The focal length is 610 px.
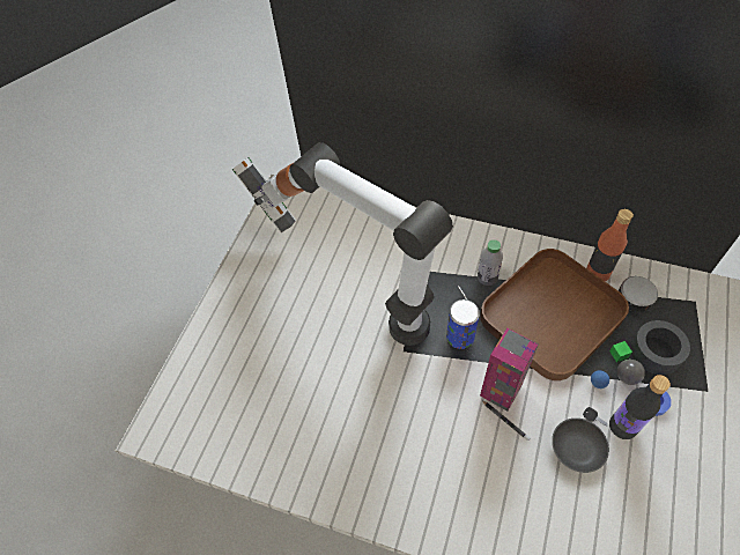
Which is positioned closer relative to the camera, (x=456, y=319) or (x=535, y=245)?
(x=456, y=319)

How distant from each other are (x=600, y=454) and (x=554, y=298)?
1.269ft

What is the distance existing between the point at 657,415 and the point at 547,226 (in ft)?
2.374

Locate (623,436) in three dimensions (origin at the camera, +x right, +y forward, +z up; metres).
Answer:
(0.534, 1.273, -0.335)

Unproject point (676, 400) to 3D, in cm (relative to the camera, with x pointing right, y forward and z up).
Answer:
(67.3, 132.6, -27.0)

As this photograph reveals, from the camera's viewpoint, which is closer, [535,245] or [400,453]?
[400,453]

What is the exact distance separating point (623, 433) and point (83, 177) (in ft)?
7.832

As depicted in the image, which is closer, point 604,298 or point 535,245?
point 604,298

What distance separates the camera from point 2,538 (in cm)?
183.7

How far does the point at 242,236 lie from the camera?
163.7 cm

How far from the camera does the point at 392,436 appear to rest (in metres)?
1.314

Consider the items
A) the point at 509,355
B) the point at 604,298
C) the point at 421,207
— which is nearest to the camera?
the point at 421,207

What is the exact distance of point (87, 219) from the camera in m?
2.520

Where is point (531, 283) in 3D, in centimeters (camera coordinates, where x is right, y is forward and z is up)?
(40.1, 150.5, -1.6)

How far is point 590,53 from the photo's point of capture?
135.5 cm

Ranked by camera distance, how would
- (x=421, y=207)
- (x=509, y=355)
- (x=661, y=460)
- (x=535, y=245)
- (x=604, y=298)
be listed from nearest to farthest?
(x=421, y=207), (x=509, y=355), (x=661, y=460), (x=604, y=298), (x=535, y=245)

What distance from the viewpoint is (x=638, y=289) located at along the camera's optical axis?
1444 mm

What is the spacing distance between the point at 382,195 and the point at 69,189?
1.989 m

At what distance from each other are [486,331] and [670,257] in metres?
0.737

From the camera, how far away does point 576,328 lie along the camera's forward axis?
1430 millimetres

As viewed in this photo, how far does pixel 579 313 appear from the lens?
1.452 meters

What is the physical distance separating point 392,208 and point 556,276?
590mm

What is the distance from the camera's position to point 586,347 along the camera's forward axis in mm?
1403
